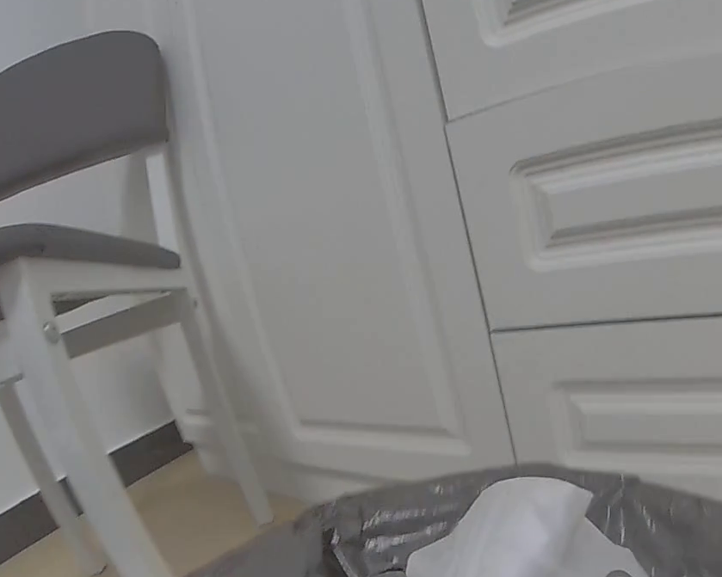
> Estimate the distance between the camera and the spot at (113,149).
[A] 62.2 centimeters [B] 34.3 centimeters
A
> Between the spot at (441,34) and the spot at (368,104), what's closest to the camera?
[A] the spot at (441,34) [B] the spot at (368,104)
A
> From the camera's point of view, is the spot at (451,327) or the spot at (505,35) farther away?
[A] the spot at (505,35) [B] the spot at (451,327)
B
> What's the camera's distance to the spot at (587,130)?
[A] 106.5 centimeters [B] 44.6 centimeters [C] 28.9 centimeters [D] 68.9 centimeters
C
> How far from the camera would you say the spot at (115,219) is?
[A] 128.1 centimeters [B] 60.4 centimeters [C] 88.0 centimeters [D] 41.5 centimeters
C
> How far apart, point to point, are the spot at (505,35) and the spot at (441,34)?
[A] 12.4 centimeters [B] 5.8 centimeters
B
